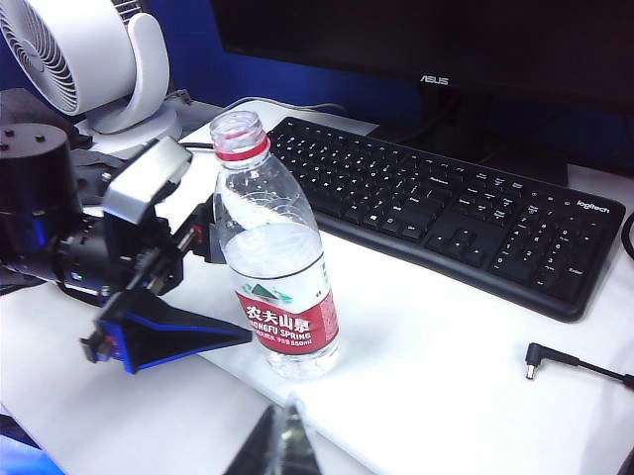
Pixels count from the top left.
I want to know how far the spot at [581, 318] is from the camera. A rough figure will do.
39 centimeters
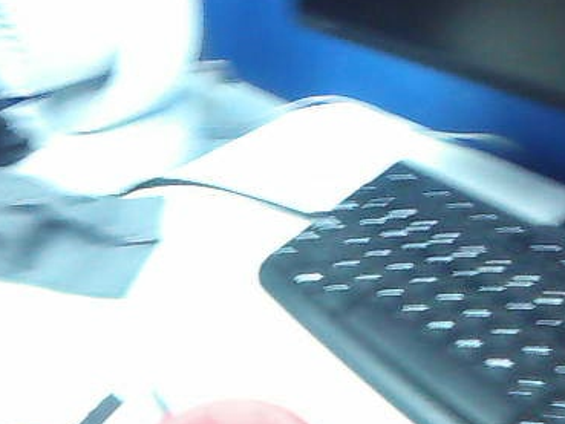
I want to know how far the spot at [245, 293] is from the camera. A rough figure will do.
46 centimeters
